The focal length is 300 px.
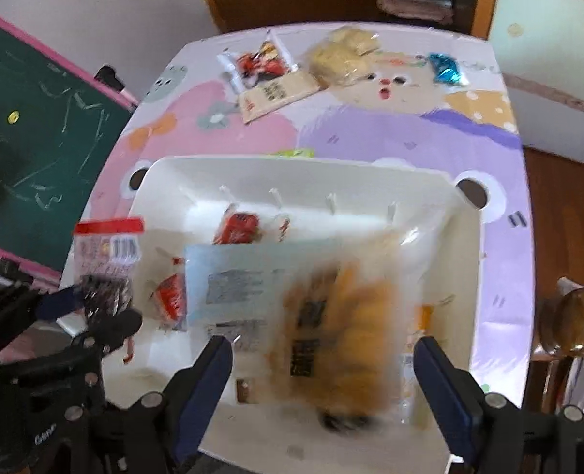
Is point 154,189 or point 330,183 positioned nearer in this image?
point 330,183

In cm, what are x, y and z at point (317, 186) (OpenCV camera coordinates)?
(2.3, -4.8, 27.3)

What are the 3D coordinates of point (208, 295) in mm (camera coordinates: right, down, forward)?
(-75, 51, 251)

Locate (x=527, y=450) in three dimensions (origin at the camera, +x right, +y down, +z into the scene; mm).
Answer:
(65, 60, 47)

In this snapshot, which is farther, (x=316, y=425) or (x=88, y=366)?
(x=316, y=425)

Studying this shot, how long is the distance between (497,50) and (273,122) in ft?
2.787

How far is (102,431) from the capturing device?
0.059 metres

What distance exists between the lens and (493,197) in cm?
27.4

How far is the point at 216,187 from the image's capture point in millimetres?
319

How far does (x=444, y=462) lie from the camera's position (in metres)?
0.131

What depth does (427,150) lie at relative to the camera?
1.032 feet

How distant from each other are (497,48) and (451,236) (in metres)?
0.882

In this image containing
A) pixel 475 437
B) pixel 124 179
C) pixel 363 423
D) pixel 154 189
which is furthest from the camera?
pixel 124 179

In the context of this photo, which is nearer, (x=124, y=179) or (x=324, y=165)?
(x=324, y=165)

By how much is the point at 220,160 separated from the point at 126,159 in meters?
0.295

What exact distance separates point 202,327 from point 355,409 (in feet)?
0.476

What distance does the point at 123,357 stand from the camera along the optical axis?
0.261m

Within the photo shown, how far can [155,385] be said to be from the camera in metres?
0.269

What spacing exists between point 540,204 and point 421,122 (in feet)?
3.254

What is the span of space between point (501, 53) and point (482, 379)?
3.243ft

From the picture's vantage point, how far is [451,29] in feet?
2.624

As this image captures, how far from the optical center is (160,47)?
1086mm

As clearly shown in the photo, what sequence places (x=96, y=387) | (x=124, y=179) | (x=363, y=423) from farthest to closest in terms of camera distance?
(x=124, y=179) > (x=363, y=423) > (x=96, y=387)
